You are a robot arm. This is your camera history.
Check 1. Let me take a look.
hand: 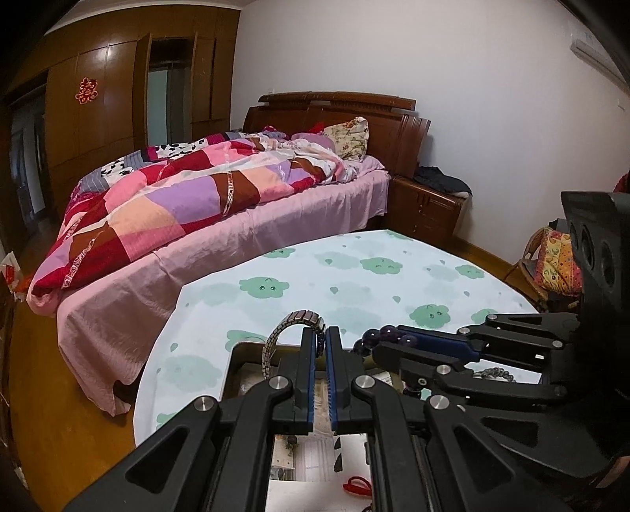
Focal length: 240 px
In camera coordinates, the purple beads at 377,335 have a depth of 14.6 cm.
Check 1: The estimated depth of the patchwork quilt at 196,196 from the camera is 73.2 cm.
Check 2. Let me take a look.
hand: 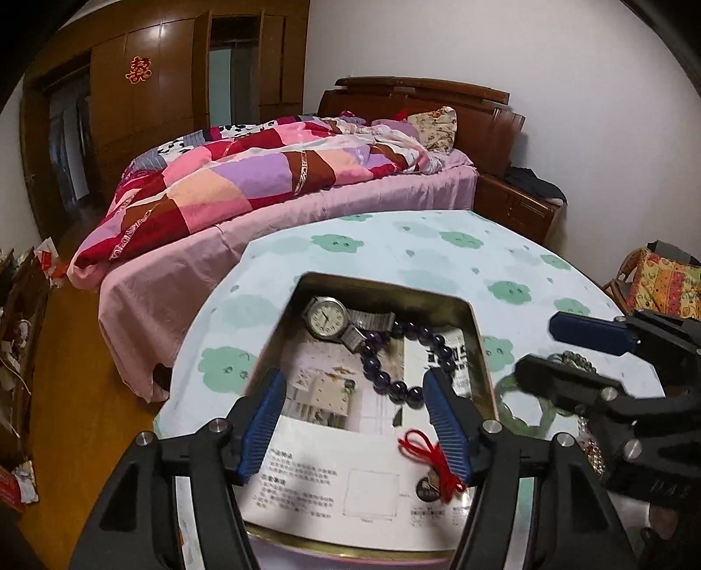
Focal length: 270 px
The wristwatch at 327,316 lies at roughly 23.2 cm from the camera.
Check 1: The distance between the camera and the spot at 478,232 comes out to 160.9 cm.
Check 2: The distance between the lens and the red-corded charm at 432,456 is 15.1 cm.
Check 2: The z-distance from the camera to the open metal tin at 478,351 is 18.4 cm.
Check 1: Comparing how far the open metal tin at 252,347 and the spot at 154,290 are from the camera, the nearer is the open metal tin at 252,347.
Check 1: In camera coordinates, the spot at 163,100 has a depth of 240.7 cm.
